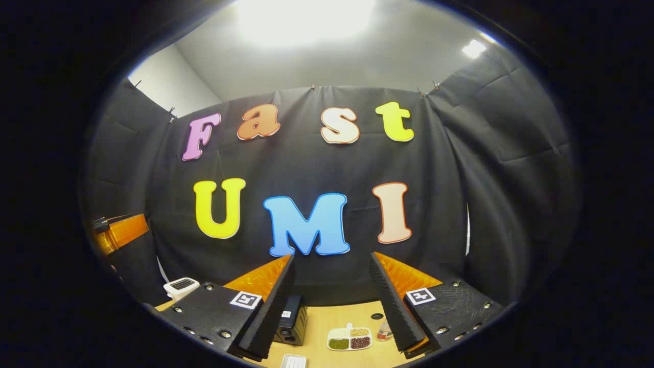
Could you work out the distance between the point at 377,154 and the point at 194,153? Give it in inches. 37.8
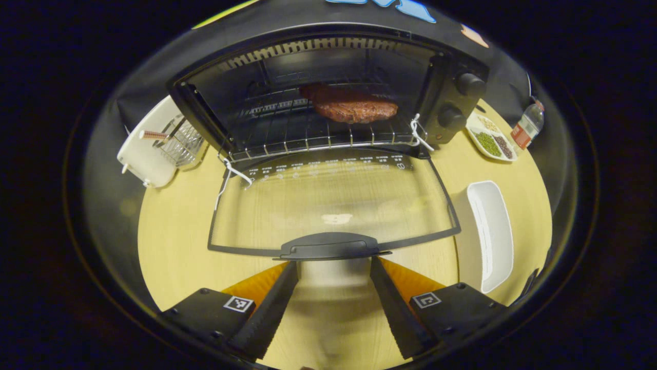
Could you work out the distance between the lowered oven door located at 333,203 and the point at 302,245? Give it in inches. 2.6
